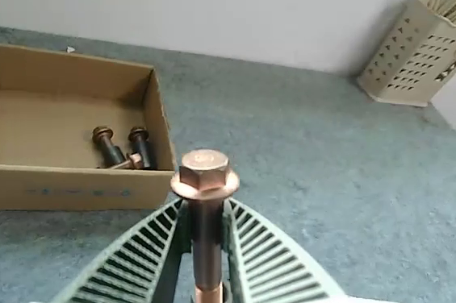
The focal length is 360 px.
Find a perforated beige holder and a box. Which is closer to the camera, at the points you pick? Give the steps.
Perforated beige holder: pixel (421, 44), depth ≈ 55.9 cm
Box: pixel (39, 121), depth ≈ 35.5 cm
Depths: 35.5 < 55.9
Closer: box
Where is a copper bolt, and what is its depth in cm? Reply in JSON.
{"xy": [206, 242], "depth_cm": 12.2}
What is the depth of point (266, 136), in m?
0.480
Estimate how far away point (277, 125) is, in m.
0.507
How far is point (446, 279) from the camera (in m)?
0.407
